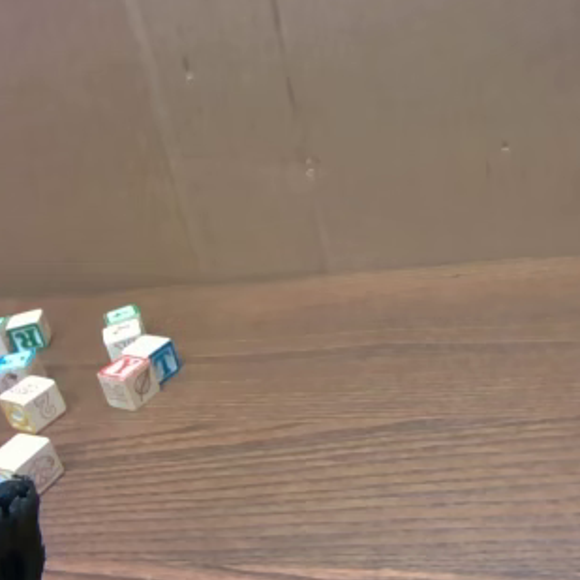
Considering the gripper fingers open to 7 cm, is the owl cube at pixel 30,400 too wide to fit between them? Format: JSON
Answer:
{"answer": false}
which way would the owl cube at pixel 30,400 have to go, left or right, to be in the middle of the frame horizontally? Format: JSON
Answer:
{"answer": "right"}
